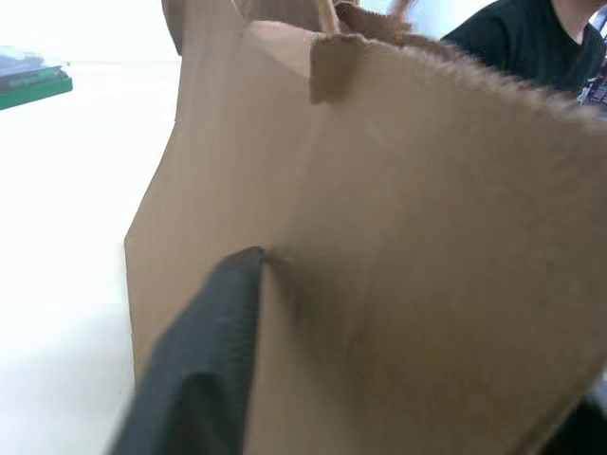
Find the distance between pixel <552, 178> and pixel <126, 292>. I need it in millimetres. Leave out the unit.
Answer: 232
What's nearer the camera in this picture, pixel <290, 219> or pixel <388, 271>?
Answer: pixel <388, 271>
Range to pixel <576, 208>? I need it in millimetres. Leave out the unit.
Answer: 61
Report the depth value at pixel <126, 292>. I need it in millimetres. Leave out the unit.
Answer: 230
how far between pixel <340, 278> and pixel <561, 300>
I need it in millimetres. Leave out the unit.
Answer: 39
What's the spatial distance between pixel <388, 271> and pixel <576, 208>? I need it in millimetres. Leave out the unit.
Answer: 33
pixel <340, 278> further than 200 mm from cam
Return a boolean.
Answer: False
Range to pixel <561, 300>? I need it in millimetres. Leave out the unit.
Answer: 61
